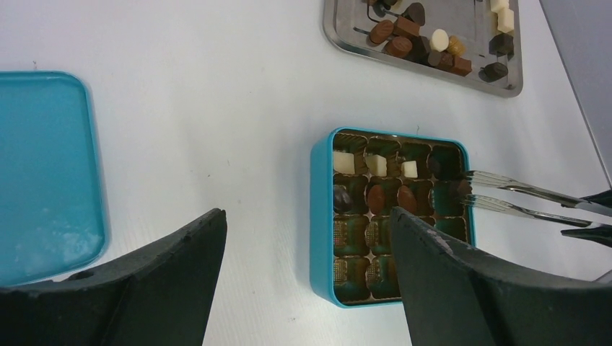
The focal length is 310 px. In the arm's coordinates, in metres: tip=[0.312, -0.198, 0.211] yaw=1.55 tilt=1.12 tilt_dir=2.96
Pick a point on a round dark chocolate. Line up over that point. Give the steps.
Round dark chocolate: at (343, 201)
Spot straight below the gripper: (249, 228)
Gap right in the image ≈ 0.100 m
Gap up in the image ≈ 0.030 m
Image right, in the arm's axes = (cos(yaw), sin(yaw)) = (cos(1.55), sin(1.55)) = (0.021, 1.000)
Image up, in the arm's axes = (-sin(yaw), cos(yaw)) = (-1.000, 0.021)
Move = gap right × image right + gap up × image up = 0.100 × (0.021, 1.000) + 0.030 × (-1.000, 0.021) = (-0.028, 0.101) m
Target = tip + move = (0.312, -0.198) + (-0.028, 0.101) = (0.284, -0.097) m
Length of the move = √((-0.028)² + 0.101²) = 0.105 m
Lined up before the move (within 0.02 m)? 0.105 ≥ 0.02, so no
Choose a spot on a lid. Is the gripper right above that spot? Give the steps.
Lid: at (52, 207)
Spot straight below the gripper: (249, 228)
Gap right in the image ≈ -0.179 m
Gap up in the image ≈ 0.017 m
Image right, in the arm's axes = (cos(yaw), sin(yaw)) = (cos(1.55), sin(1.55)) = (0.021, 1.000)
Image up, in the arm's axes = (-sin(yaw), cos(yaw)) = (-1.000, 0.021)
Move = gap right × image right + gap up × image up = -0.179 × (0.021, 1.000) + 0.017 × (-1.000, 0.021) = (-0.021, -0.179) m
Target = tip + move = (0.312, -0.198) + (-0.021, -0.179) = (0.291, -0.377) m
Length of the move = √((-0.021)² + (-0.179)²) = 0.180 m
Lined up (within 0.02 m)? 0.180 ≥ 0.02, so no
